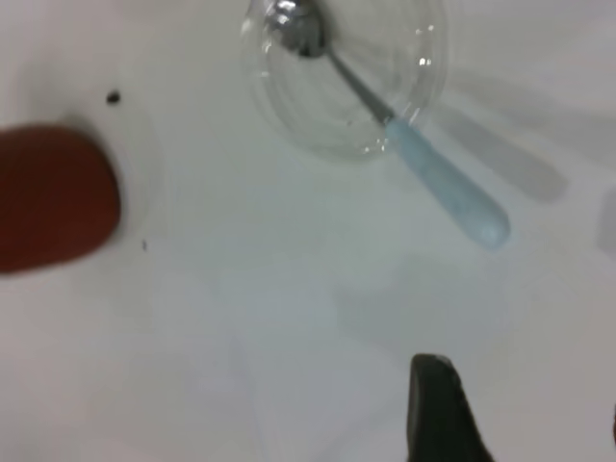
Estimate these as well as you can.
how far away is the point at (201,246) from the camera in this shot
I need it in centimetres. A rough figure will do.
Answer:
34 centimetres
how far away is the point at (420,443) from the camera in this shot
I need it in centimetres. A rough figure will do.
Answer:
9 centimetres
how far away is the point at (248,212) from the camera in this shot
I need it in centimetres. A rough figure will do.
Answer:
31 centimetres
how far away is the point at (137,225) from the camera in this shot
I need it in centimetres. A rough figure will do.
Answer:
38 centimetres
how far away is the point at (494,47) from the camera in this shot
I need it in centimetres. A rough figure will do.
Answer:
21 centimetres
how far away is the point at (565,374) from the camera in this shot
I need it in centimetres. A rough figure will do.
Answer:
23 centimetres
